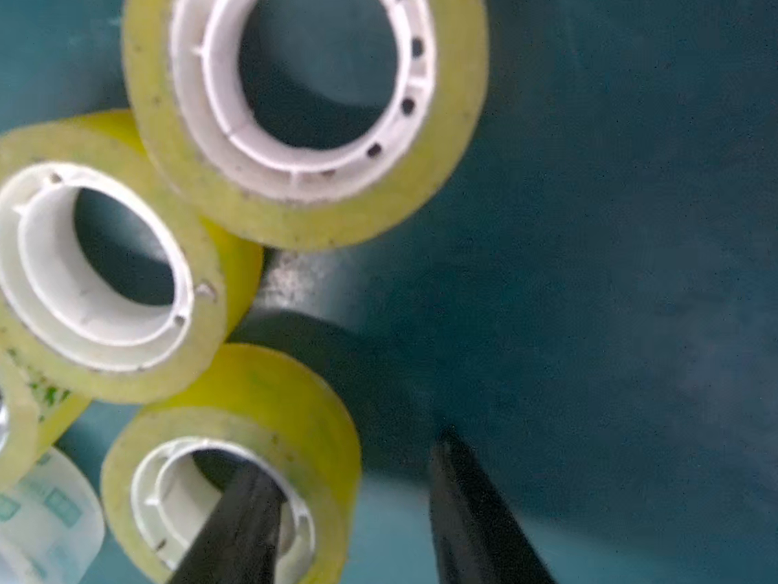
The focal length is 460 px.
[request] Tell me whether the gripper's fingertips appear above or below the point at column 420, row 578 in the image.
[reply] above
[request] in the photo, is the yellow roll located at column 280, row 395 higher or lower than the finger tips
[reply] higher
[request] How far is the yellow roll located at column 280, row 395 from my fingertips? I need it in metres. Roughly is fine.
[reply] 0.03
